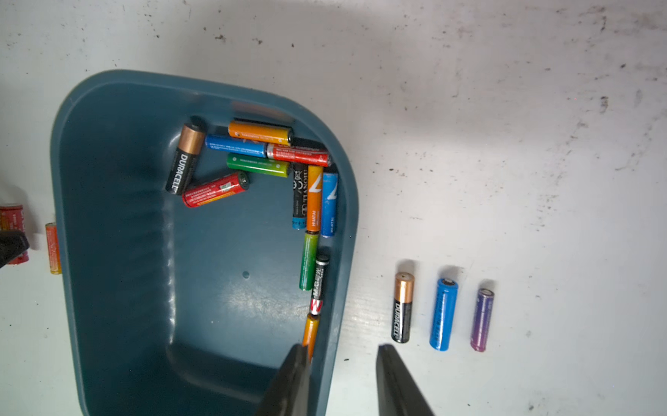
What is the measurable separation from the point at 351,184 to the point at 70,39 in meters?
0.229

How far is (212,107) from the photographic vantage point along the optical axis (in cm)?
16.9

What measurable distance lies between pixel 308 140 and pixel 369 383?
19.0cm

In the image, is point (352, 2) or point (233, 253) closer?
point (352, 2)

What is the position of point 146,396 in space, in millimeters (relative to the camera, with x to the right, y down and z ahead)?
(-147, 138, 198)

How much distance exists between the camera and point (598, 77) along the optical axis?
0.487 ft

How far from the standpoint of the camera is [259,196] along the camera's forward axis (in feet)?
0.615

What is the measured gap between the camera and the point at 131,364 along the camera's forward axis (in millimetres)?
196

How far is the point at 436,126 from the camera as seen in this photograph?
165 mm

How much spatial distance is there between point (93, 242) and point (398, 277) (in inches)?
7.77

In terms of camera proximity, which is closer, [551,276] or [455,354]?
[551,276]

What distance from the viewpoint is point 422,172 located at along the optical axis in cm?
17.2

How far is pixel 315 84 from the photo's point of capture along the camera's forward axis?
0.169 meters

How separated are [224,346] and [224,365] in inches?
0.74

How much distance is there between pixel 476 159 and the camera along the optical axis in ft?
0.544

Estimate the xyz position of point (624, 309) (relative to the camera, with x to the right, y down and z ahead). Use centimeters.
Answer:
(20.0, 6.5, 17.2)

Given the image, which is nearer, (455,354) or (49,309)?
(455,354)

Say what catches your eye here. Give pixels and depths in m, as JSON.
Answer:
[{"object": "black-and-copper battery", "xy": [403, 306], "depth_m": 0.180}]
